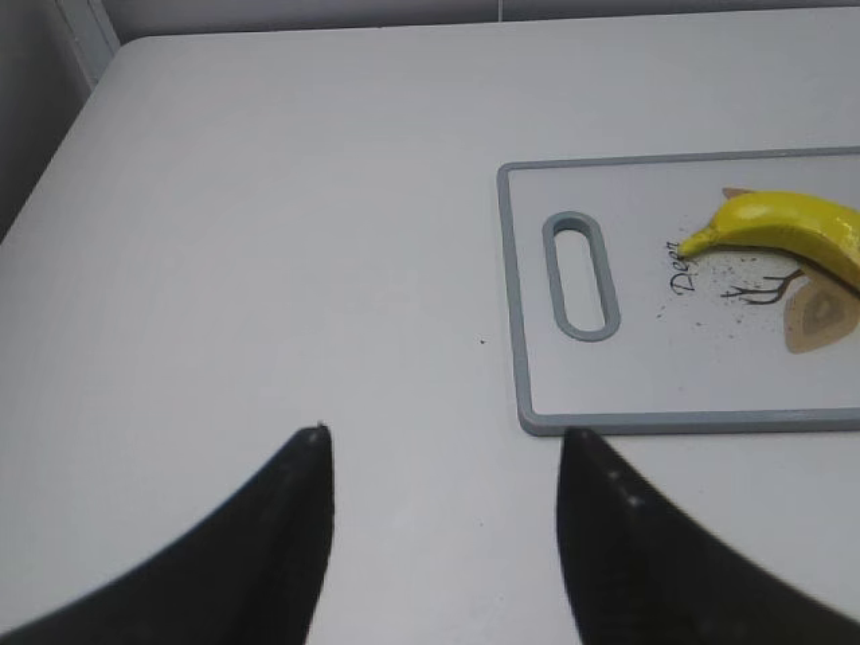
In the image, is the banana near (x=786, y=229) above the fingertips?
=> Yes.
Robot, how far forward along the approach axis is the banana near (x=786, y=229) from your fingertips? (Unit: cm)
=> 31 cm.
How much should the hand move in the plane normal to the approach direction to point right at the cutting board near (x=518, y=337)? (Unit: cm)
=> 5 cm right and 9 cm down.
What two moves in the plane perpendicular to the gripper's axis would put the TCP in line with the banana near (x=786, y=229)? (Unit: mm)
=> 216 mm right and 30 mm down.
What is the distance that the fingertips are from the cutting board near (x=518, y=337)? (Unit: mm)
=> 290 mm.
